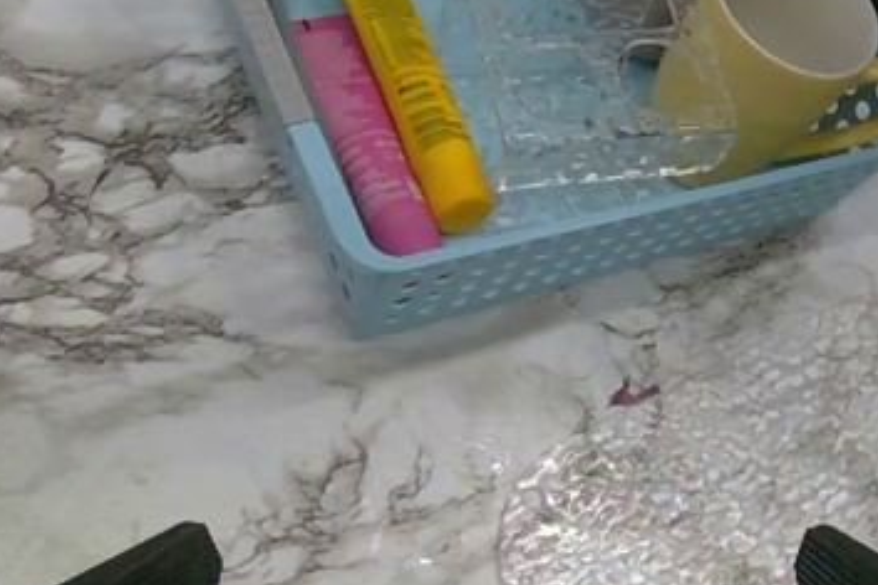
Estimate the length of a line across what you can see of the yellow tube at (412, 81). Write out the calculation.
True span ≈ 2.6 cm
Edge pixels: (384, 93), (440, 70)
Span in pixels = √((440 − 384)² + (93 − 70)²) = 61 px
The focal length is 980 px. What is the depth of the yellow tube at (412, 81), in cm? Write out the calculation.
Depth = focal length × true span ÷ span in pixels = 980 × 2.6 ÷ 61 = 41.8 cm
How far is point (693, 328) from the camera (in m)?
0.47
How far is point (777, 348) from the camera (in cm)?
48.4
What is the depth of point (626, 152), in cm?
46.4
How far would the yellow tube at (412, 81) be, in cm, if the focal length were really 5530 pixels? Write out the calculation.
Depth = focal length × true span ÷ span in pixels = 5530 × 2.6 ÷ 61 = 235.7 cm
